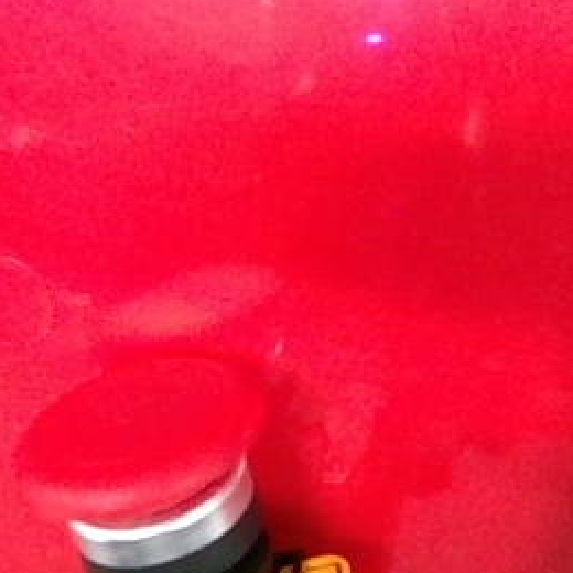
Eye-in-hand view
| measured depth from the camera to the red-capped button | 12 cm |
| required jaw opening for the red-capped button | 4 cm |
